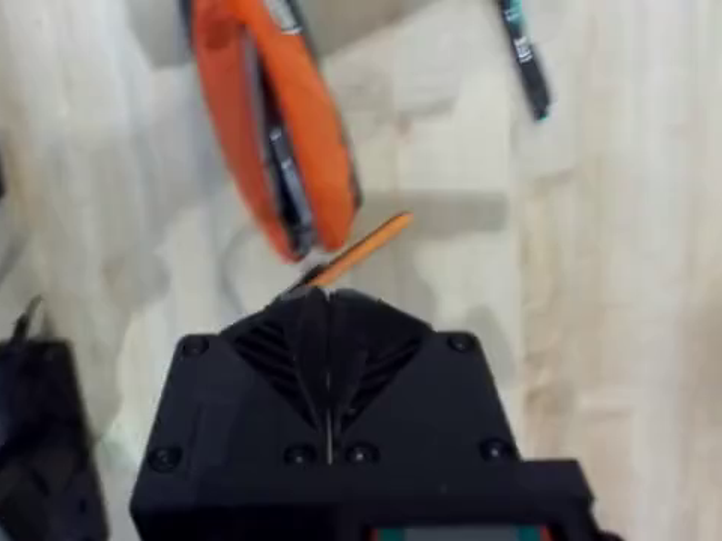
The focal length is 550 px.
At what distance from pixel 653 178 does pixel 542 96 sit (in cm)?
11.2

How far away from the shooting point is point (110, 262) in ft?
1.448

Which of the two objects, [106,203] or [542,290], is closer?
[106,203]

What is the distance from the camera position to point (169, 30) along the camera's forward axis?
0.406m

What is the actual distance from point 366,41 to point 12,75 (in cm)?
27.5

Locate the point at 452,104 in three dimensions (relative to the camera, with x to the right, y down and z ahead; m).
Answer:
(0.069, -0.128, 0.426)

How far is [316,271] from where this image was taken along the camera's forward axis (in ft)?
1.466

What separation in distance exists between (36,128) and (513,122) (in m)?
0.373

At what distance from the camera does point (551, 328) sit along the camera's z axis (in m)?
0.466

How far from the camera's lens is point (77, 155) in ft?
1.385

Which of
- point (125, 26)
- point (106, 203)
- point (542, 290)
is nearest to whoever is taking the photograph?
point (125, 26)

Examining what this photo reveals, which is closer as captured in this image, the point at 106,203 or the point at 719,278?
the point at 106,203

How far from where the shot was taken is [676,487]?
1.640ft

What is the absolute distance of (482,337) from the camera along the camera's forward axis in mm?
466

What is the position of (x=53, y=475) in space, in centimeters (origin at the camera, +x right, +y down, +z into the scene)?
(-24.3, 16.3, 42.1)

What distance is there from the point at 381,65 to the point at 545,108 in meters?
0.127

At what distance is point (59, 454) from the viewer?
1.443 feet
